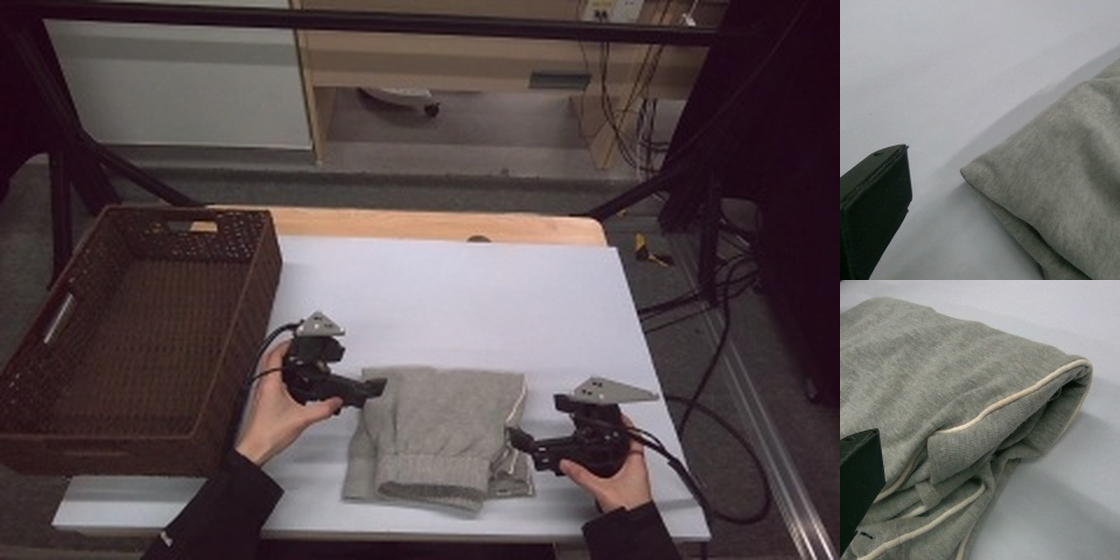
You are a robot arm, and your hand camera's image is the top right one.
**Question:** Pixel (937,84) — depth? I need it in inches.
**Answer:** Around 7.1 inches.

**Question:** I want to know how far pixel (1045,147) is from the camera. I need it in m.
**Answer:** Around 0.135 meters.

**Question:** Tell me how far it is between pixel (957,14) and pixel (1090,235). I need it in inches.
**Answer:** Around 8.0 inches.

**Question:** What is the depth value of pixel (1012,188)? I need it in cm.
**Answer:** Around 12.6 centimeters.

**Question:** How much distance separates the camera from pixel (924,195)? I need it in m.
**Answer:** Around 0.141 meters.

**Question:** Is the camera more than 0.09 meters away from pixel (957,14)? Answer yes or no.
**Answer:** Yes.

